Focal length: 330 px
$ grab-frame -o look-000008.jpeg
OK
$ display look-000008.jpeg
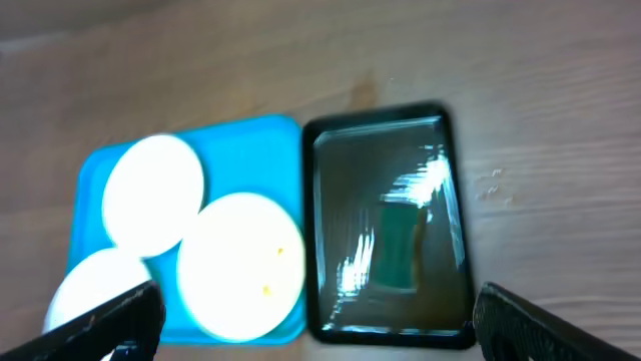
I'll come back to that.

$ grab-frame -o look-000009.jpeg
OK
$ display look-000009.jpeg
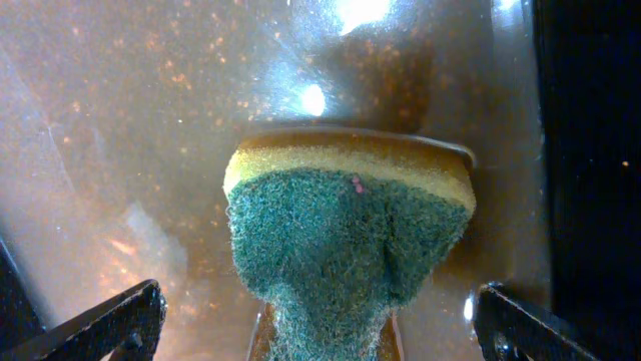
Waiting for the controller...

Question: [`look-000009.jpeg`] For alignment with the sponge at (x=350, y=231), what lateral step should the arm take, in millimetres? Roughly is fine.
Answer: 8 millimetres right.

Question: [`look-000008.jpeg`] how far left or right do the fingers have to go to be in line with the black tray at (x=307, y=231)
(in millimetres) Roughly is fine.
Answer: 15 millimetres left.

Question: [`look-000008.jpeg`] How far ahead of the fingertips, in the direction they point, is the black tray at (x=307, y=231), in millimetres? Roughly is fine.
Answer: 288 millimetres.

